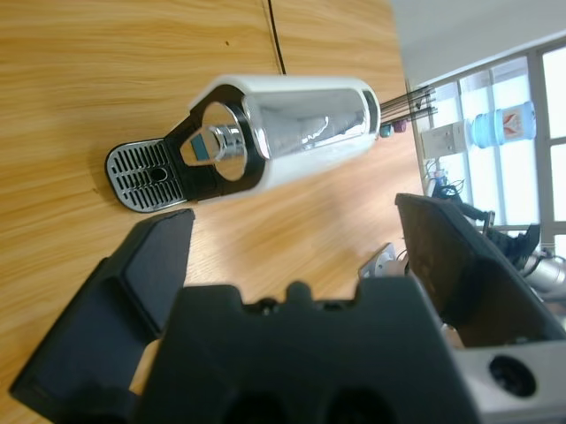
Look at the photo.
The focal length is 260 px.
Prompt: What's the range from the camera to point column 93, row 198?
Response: around 305 mm

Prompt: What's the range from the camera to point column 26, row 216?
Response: around 265 mm

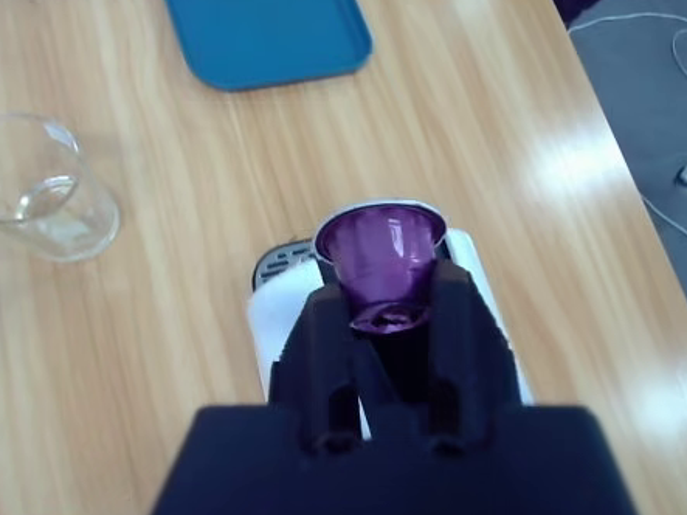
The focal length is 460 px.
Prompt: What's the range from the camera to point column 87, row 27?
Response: around 428 mm

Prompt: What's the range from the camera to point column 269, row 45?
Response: around 449 mm

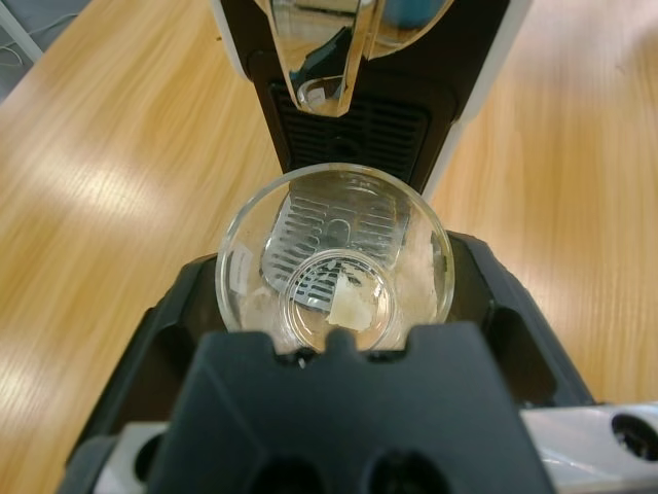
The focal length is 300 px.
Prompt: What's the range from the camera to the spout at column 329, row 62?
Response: around 77 mm

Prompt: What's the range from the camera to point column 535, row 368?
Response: around 69 mm

